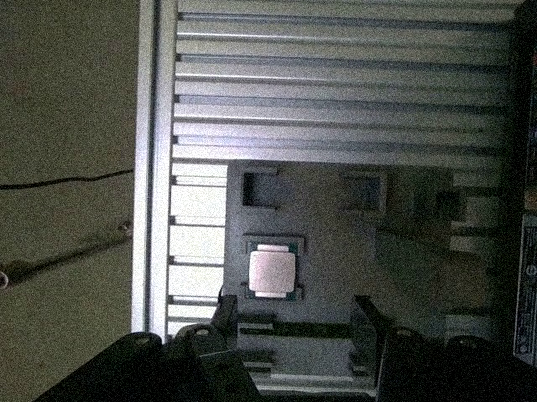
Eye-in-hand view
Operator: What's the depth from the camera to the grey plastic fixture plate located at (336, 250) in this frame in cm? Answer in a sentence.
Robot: The grey plastic fixture plate located at (336, 250) has a depth from the camera of 31.8 centimetres.
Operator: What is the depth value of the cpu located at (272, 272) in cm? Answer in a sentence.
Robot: Along the camera's viewing axis, the cpu located at (272, 272) is 30.4 centimetres out.
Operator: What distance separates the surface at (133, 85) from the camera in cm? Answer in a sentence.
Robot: The surface at (133, 85) sits 111.5 centimetres from the camera.
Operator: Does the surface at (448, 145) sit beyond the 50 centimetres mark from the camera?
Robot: No.
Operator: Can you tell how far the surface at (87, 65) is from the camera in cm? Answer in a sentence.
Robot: The surface at (87, 65) sits 111.3 centimetres from the camera.
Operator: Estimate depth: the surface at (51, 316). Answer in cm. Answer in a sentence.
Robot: The depth of the surface at (51, 316) is 115.5 centimetres.
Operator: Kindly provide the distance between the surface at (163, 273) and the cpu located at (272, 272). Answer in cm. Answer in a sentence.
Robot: The straight-line distance between the surface at (163, 273) and the cpu located at (272, 272) is 11.0 centimetres.
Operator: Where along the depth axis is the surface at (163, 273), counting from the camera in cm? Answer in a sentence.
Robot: Judging by eye, the surface at (163, 273) is 32.8 centimetres from the camera.
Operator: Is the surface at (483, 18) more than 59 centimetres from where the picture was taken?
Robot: No.
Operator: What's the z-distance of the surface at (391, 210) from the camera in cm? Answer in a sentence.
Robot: The surface at (391, 210) lies at roughly 31.6 centimetres from the camera.
